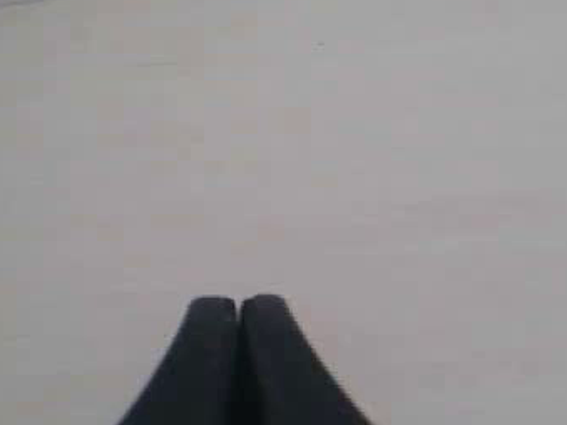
I'm wondering how far the point at [303, 4] is from the point at [295, 151]. Use cm.
Answer:
roughly 19.2 cm
Of the point at [303, 4] and the point at [169, 263], which lies nearer to the camera?
Answer:
the point at [169, 263]
What's the camera depth reading for the point at [261, 84] in cm?
Answer:
roughly 52.6 cm
How much is the distance from the point at [84, 230] to the point at [169, 263] in cm?
Answer:
roughly 5.6 cm
Would you say the point at [84, 230] is behind the point at [203, 318], depth-wise, from the camera's view? Answer yes or no.
Answer:
yes
